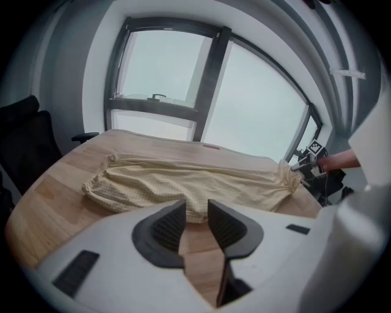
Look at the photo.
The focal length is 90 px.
greater camera distance (the pants @ column 188, row 182, the spot at pixel column 171, row 188) ... the pants @ column 188, row 182
depth reading for the spot at pixel column 256, row 172 ... 16.4 inches
the spot at pixel column 140, row 150 depth ... 14.1 inches
point-to-point distance the spot at pixel column 127, row 167–the pants @ column 188, row 182 ... 7.0 inches
sensor-to-spot at pixel column 127, row 167 distance ... 8.5 inches
sensor-to-spot at pixel column 258, row 111 distance ... 34.1 inches
camera depth of the spot at pixel column 123, row 159 ... 9.2 inches
spatial distance the spot at pixel column 171, row 188 to the spot at pixel column 140, row 150 ... 9.8 inches
